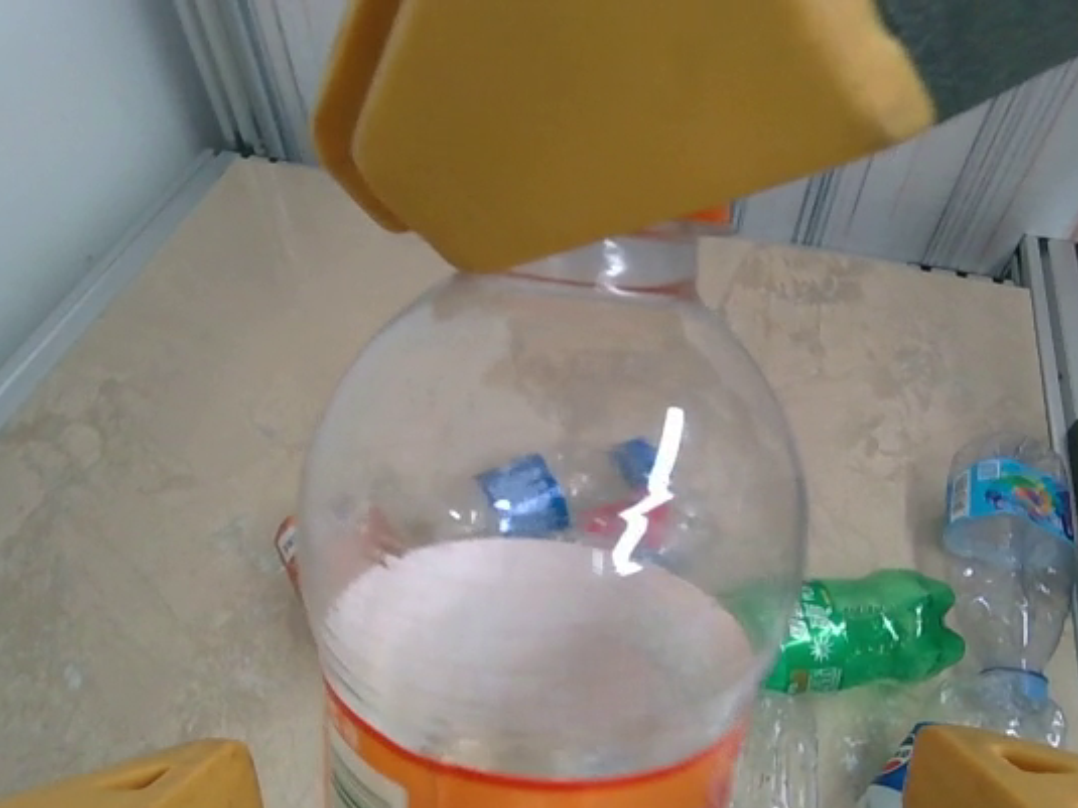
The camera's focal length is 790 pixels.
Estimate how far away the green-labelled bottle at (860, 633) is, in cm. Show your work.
Real size ≈ 5.3 cm
Opposite edges: (853, 578), (867, 682)
Size in the image = √((867 - 853)² + (682 - 578)²) = 105 px
Distance = focal length × real size / size in the image = 790 × 5.3 / 105 = 39.9 cm
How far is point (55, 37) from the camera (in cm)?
62.1
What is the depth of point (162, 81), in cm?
73.5
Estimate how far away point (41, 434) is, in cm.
53.3
